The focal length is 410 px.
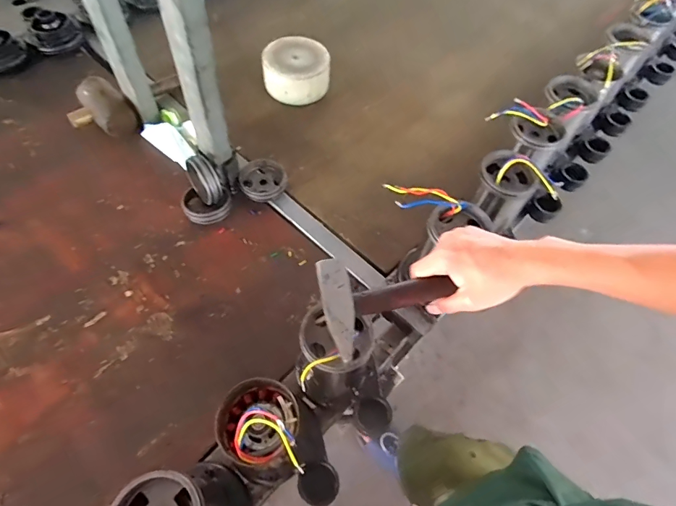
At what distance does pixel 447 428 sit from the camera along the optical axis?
139.6 centimetres

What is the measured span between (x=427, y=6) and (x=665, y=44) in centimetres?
65.3

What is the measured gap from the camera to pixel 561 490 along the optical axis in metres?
0.449

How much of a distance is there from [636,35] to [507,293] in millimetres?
819

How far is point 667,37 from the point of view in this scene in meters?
1.112

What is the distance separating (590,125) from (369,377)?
78.1cm

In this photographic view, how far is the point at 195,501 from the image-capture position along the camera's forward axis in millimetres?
404

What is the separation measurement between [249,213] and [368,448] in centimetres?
86.2

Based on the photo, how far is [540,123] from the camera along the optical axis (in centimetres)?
68.5

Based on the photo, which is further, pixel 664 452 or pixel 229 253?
pixel 664 452

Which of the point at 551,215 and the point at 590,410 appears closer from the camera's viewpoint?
the point at 551,215

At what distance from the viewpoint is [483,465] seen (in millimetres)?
562

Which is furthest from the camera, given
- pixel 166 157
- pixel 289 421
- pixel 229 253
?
pixel 166 157

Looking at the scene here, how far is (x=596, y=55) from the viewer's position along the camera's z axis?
0.837 metres

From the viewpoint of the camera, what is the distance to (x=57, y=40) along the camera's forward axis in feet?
3.299

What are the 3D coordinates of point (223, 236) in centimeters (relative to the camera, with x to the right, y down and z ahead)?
(-21.7, -3.1, 77.5)

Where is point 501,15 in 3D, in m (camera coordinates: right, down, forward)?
(0.481, -0.698, 1.204)

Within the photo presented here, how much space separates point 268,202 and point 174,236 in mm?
188

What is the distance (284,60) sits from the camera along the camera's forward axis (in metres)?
0.924

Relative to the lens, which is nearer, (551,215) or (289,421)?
(289,421)

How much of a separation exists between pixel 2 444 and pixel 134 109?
64.2cm

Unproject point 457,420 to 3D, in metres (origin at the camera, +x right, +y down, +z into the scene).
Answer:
(0.408, 0.570, 1.396)

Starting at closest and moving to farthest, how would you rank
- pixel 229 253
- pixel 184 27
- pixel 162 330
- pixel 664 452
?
1. pixel 184 27
2. pixel 162 330
3. pixel 229 253
4. pixel 664 452
